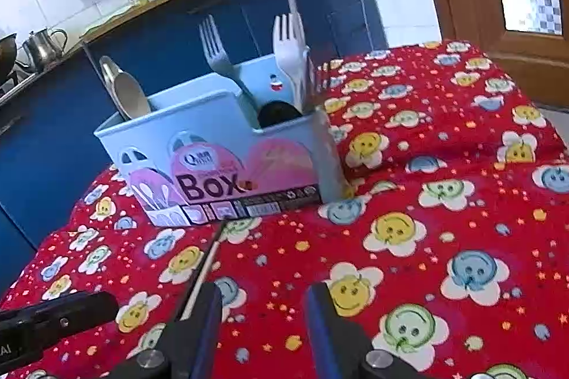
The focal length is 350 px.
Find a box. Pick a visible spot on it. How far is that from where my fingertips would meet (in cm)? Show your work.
Where the fingertips would meet: pixel (264, 301), depth ≈ 12.9 cm
Box: pixel (197, 160), depth ≈ 26.6 cm
Forward = object depth − fingertip depth = 26.6 − 12.9 = 13.7 cm
Right of the fingertips ≈ -5.0 cm
Down from the fingertips ≈ -6.9 cm
Total distance = √(forward² + right² + down²) = √(13.7² + (-5.0)² + (-6.9)²) = 16.1 cm
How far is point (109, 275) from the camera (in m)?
0.300
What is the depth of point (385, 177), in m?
0.284
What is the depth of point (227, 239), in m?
0.277
